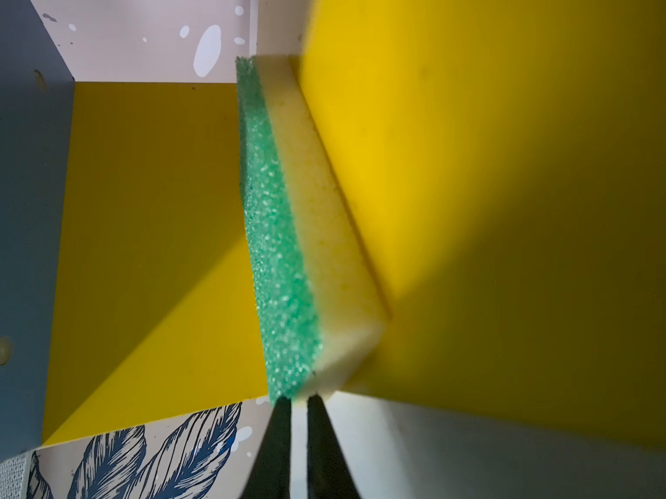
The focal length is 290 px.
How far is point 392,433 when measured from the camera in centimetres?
9.8

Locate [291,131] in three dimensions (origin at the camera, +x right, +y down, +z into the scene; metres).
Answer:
(-0.014, -0.036, 0.093)

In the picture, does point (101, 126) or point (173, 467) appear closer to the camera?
point (101, 126)

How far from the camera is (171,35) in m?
0.310

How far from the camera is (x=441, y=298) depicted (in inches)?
2.07

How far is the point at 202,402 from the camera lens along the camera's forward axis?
0.138 metres

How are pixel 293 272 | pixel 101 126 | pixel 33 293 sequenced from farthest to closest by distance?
pixel 101 126
pixel 33 293
pixel 293 272

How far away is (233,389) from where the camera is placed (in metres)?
0.144

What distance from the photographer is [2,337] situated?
97 mm

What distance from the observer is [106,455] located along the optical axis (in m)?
0.388

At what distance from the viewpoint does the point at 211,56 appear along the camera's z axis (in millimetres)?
341

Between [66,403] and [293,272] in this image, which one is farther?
[66,403]

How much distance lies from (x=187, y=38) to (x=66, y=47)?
0.133 meters

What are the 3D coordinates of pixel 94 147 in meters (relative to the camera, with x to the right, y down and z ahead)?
(-0.145, -0.058, 0.160)

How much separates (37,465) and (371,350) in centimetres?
57.0

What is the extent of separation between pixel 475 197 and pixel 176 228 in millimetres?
161

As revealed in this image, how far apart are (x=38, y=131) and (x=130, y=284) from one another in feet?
0.279
